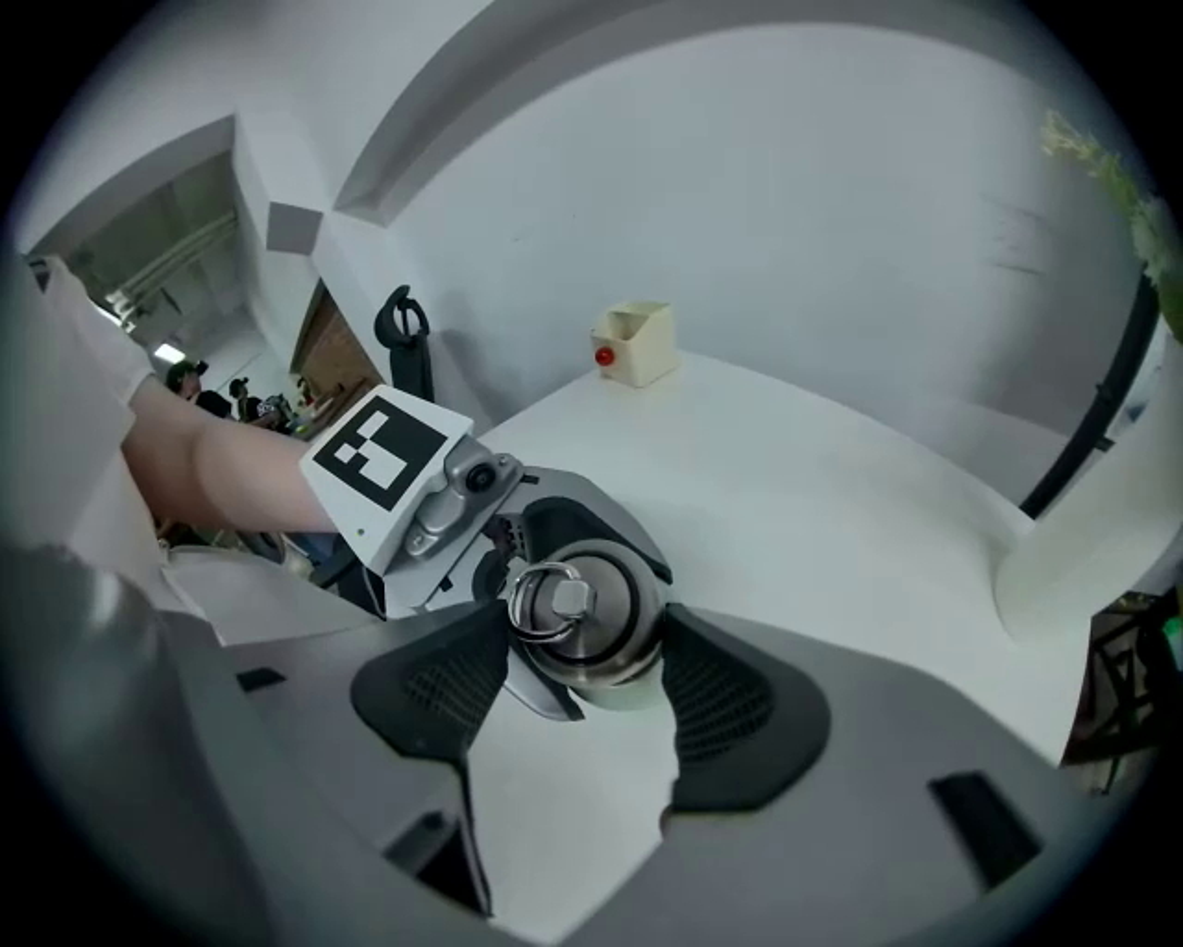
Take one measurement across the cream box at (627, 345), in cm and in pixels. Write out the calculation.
Physical size ~ 13.2 cm
Edges: (595, 349), (674, 341)
Size in pixels = sqrt((674 - 595)**2 + (349 - 341)**2) = 79 px
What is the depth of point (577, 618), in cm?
8.5
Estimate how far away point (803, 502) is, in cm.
23.6
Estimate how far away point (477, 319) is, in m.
0.918
